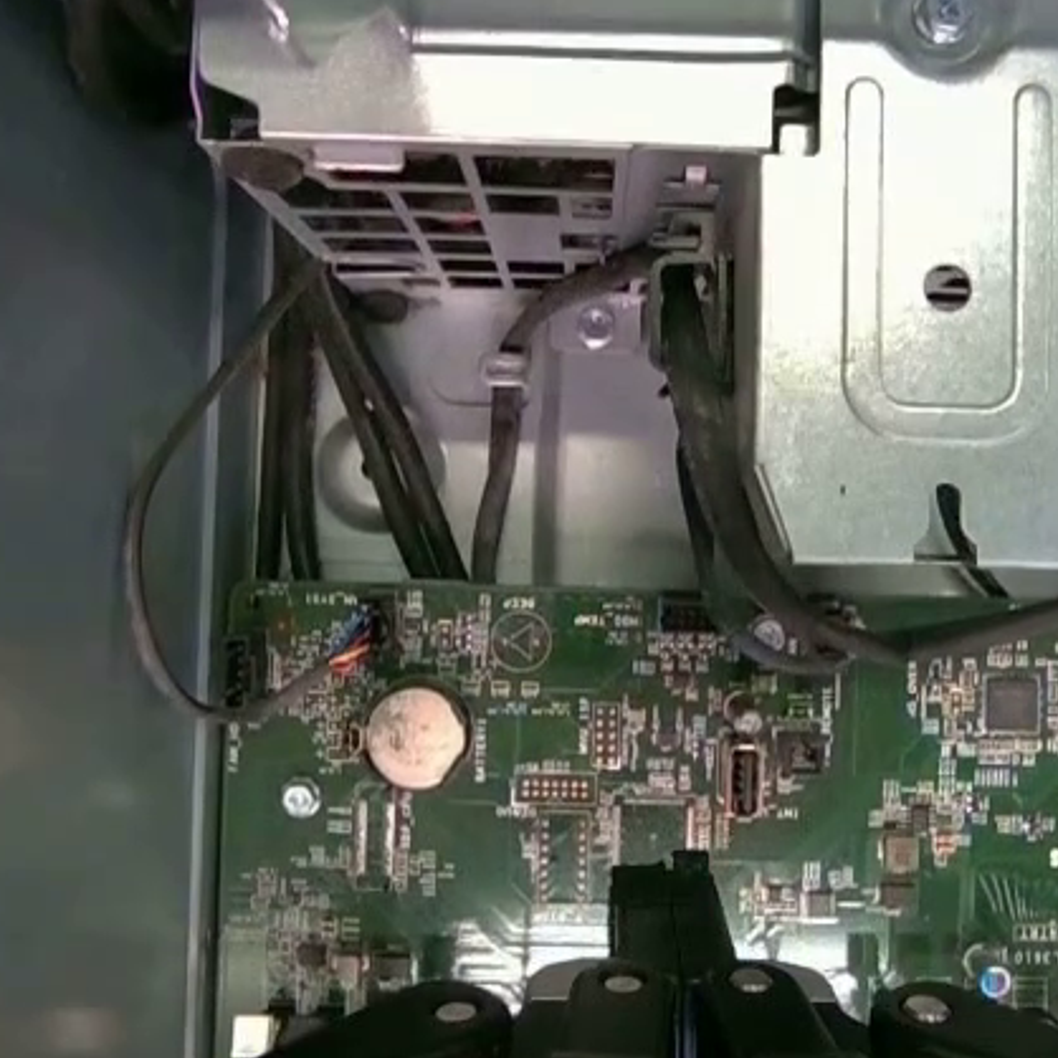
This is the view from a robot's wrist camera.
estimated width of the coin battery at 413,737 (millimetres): 20
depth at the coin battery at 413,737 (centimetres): 19.9
